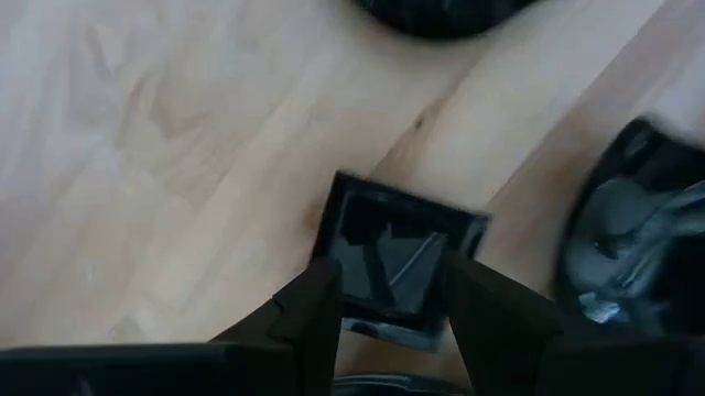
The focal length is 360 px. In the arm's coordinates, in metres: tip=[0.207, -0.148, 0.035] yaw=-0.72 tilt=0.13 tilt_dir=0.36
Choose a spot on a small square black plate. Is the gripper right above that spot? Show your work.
Small square black plate: at (388, 231)
Where the gripper would land: (377, 234)
Offset right in the image: about 0.004 m
Offset up in the image: about 0.001 m
Image right, in the arm's axes = (cos(yaw), sin(yaw)) = (cos(-0.72), sin(-0.72)) = (0.752, -0.659)
Image up, in the arm's axes = (-sin(yaw), cos(yaw)) = (0.659, 0.752)
Move = offset right * image right + offset up * image up = 0.004 * (0.752, -0.659) + 0.001 * (0.659, 0.752) = (0.004, -0.002) m
Goal = tip + move = (0.207, -0.148) + (0.004, -0.002) = (0.211, -0.150) m
Length of the move = sqrt(0.004^2 + (-0.002)^2) = 0.004 m
Lined up (within 0.02 m)? 0.004 < 0.02, so yes
